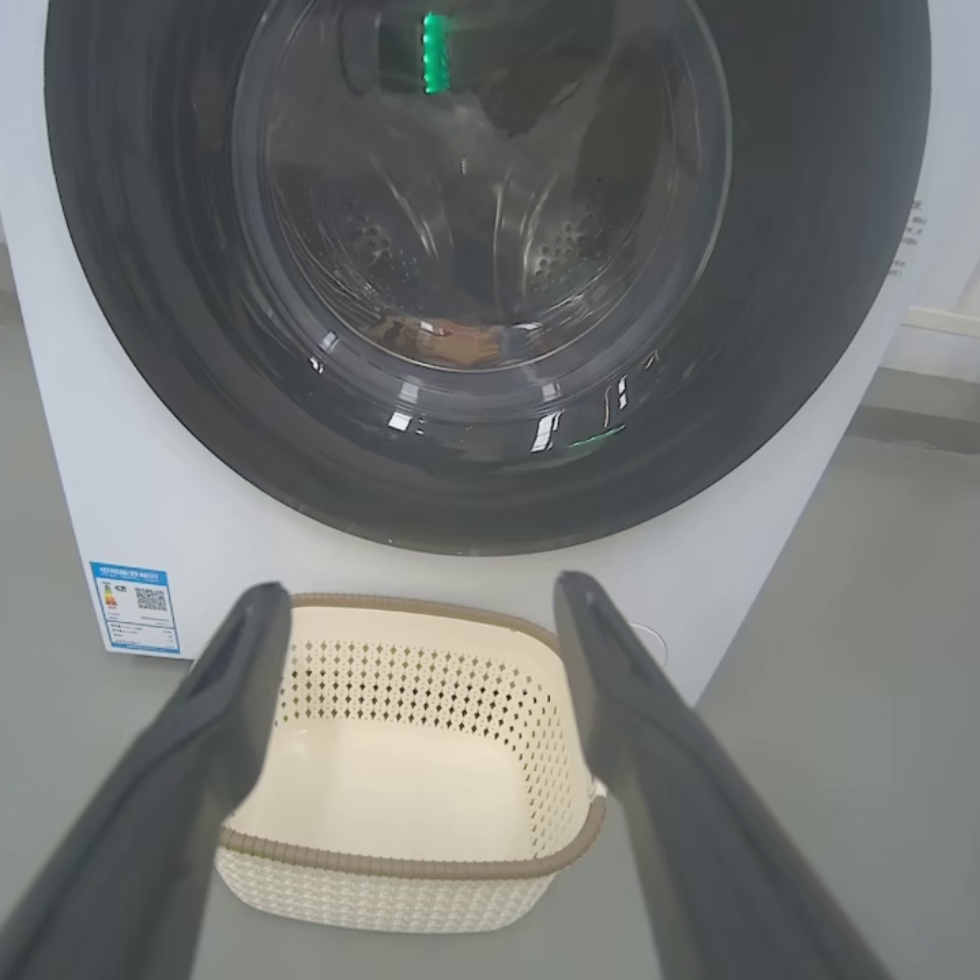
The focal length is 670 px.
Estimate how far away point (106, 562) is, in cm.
54.8
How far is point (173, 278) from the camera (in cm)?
39.7
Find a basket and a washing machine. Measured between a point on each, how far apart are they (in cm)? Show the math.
Basket: at (407, 828), depth: about 52.5 cm
Washing machine: at (468, 256), depth: about 43.3 cm
Difference in the image plane: about 42.6 cm
Depth difference = 52.5 - 43.3 = 9.2 cm
Distance = sqrt(difference in the image plane^2 + depth difference^2) = sqrt(42.6^2 + 9.2^2) = 43.6 cm
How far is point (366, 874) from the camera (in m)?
0.37
